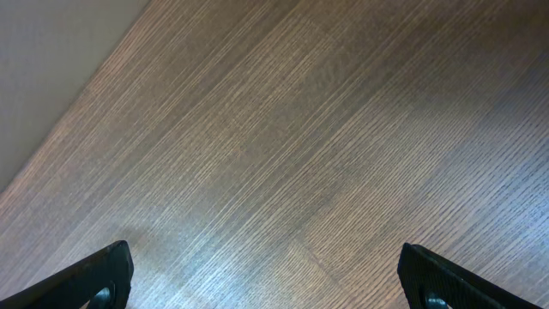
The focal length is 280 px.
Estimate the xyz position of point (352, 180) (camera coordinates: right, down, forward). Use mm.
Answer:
(76, 26, 263)

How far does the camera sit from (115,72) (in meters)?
0.310

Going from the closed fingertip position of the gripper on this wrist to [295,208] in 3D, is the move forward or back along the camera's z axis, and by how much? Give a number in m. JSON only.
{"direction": "forward", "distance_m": 0.175}

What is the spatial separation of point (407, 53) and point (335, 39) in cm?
6.9

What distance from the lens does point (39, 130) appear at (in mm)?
308

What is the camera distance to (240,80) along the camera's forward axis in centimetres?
28.7

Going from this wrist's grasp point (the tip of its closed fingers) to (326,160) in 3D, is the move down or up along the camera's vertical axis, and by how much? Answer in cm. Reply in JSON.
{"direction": "up", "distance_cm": 2.8}

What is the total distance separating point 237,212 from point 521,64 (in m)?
0.295

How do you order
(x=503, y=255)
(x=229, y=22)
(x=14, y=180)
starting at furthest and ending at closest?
(x=14, y=180) > (x=229, y=22) > (x=503, y=255)

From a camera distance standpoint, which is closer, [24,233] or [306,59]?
[306,59]

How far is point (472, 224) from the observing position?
9.62 inches

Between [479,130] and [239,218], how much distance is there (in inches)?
9.31

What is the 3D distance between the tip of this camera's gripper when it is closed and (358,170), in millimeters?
188

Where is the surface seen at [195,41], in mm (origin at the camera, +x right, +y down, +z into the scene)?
(-82, -120, 297)

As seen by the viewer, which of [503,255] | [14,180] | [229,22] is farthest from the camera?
[14,180]

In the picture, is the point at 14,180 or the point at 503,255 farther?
the point at 14,180

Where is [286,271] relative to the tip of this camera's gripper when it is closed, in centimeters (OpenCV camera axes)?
(1.4, 7.9, 17.2)

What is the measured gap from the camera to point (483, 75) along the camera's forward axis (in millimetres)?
251

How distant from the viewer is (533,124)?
242mm

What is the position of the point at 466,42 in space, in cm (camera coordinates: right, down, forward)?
(18.0, -10.3, 25.5)

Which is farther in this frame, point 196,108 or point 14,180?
point 14,180

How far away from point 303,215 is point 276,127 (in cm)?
9.0

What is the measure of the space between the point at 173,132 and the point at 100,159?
0.091 m

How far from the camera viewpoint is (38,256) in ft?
1.016

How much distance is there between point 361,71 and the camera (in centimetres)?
26.8

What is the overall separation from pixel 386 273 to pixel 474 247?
7.9 cm

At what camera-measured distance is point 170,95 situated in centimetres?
29.8
